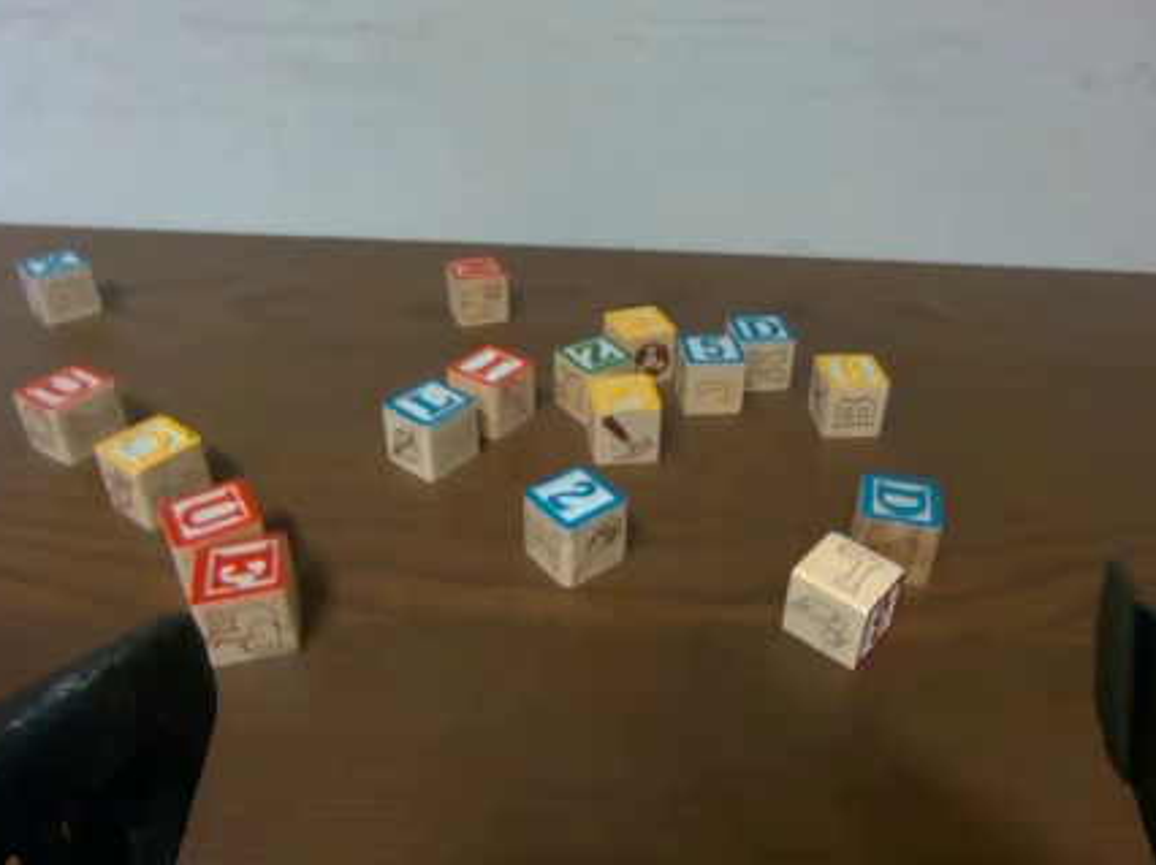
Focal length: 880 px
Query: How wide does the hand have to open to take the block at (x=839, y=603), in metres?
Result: 0.039 metres.
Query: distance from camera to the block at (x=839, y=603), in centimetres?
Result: 30.3 centimetres.
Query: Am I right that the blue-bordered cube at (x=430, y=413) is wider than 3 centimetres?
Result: Yes.
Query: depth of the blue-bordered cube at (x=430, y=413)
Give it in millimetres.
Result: 382 millimetres.
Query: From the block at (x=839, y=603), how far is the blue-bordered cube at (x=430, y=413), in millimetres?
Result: 189 millimetres.
